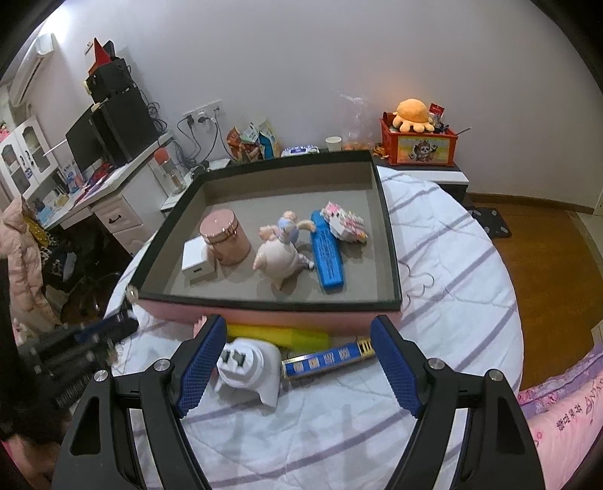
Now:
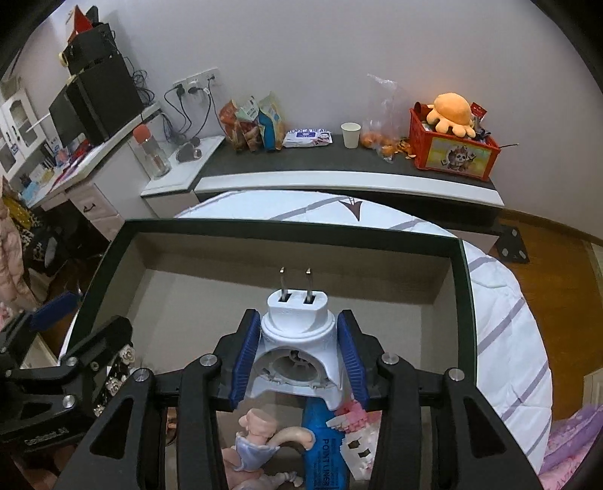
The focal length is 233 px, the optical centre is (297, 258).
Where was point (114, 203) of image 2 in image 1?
[139, 215]
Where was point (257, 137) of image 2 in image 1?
[258, 156]
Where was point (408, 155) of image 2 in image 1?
[383, 156]
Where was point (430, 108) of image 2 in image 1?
[394, 115]
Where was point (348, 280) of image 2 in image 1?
[325, 184]
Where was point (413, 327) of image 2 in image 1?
[361, 197]
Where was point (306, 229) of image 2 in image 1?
[301, 158]
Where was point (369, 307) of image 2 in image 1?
[337, 193]
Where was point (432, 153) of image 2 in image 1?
[400, 150]
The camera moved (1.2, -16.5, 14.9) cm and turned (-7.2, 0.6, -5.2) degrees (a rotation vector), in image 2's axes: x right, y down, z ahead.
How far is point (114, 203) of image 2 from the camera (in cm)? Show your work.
In image 1: (139, 215)
Lens distortion: too large to triangulate
Depth ≈ 71.2 cm
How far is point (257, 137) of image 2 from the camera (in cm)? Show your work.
In image 1: (258, 156)
Lens distortion: too large to triangulate
Depth ≈ 84.5 cm
